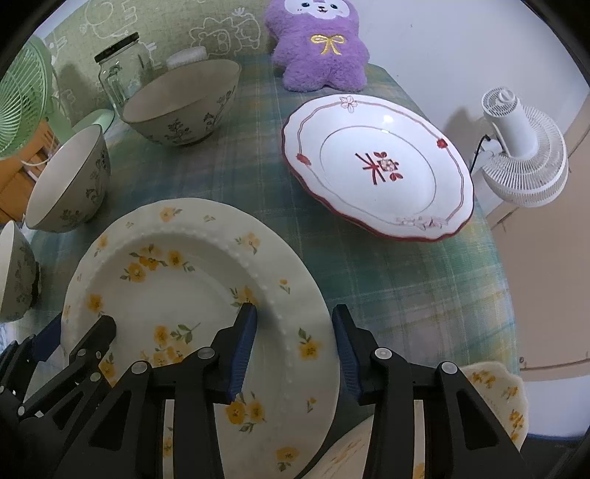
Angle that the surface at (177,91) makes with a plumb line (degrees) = 38°
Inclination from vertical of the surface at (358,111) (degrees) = 45°
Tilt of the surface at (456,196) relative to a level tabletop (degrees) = 40°
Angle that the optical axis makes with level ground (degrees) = 65°
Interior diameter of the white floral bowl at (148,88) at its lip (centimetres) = 11 centimetres
